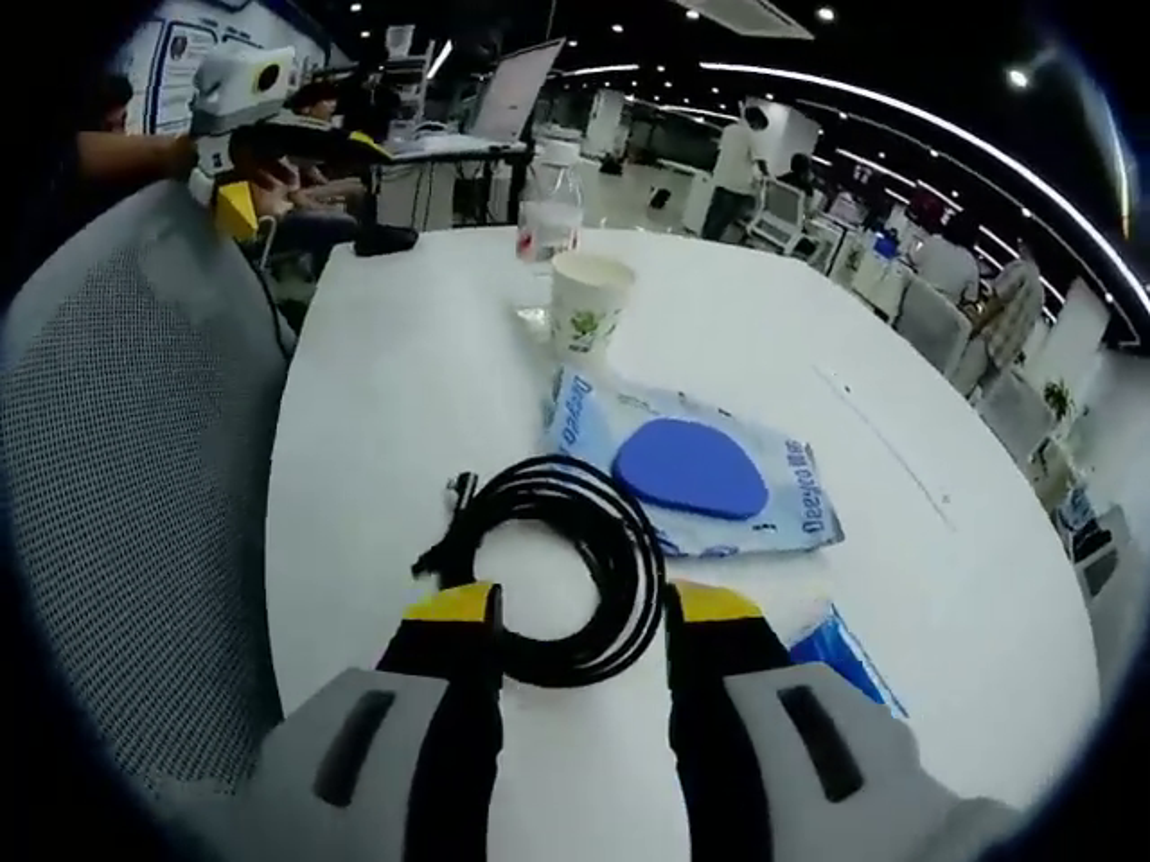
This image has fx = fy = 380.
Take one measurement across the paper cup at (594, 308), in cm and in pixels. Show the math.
Actual size ≈ 5.7 cm
Edge pixels: (552, 305), (622, 310)
Apparent size = sqrt((622 - 552)^2 + (310 - 305)^2) = 70 px
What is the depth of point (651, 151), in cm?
467.3
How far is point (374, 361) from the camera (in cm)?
29.0
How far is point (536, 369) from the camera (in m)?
0.318
